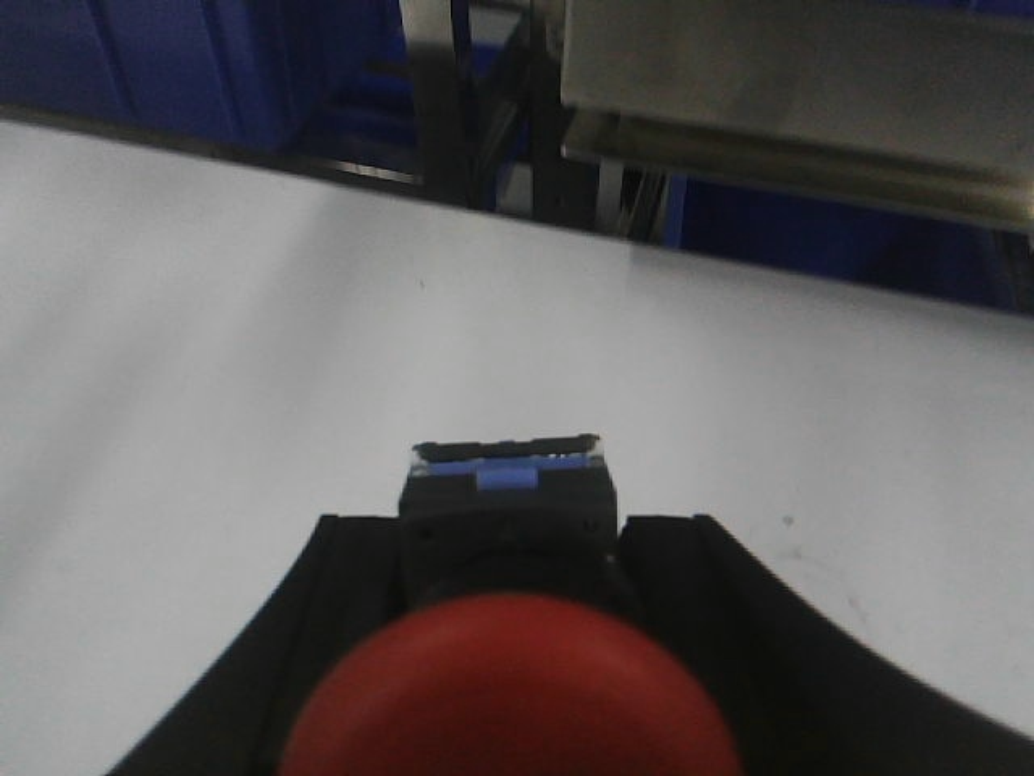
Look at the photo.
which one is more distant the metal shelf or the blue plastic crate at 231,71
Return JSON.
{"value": "blue plastic crate"}
